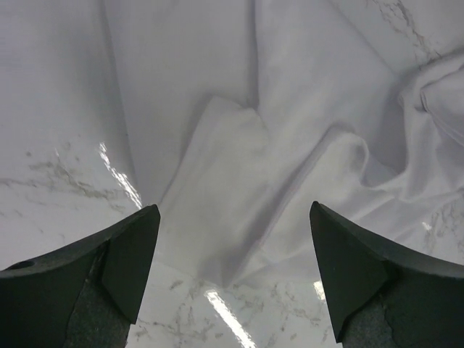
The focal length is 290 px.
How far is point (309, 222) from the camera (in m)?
0.281
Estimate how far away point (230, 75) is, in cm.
23.1
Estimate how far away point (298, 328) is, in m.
0.358
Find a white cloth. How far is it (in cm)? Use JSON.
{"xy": [254, 170], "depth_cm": 26.5}
